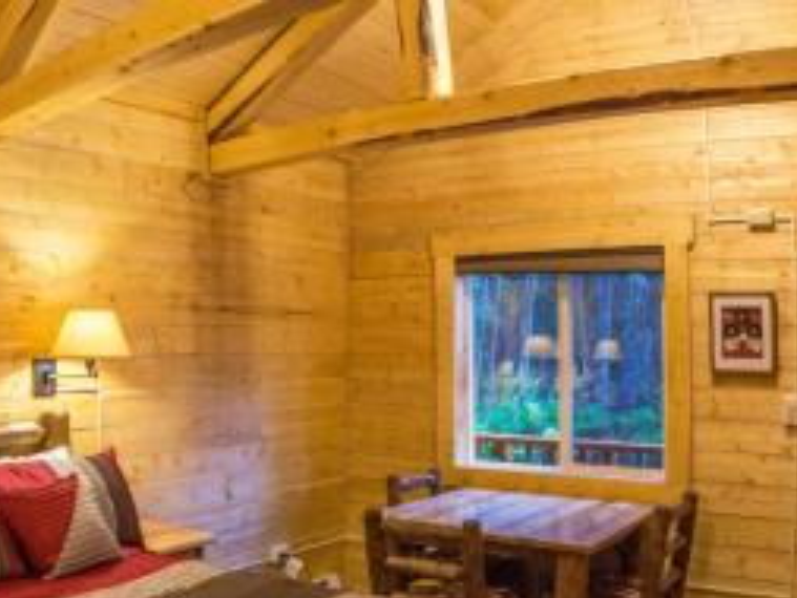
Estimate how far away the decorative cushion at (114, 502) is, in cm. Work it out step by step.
Opposite edges: (98, 451), (140, 547)
Actual span ≈ 39.0 cm
Span in the image = √((140 - 98)² + (547 - 451)²) = 105 px
Focal length ≈ 970 px
Depth = focal length · actual span / span in the image = 970 · 39.0 / 105 = 360.3 cm
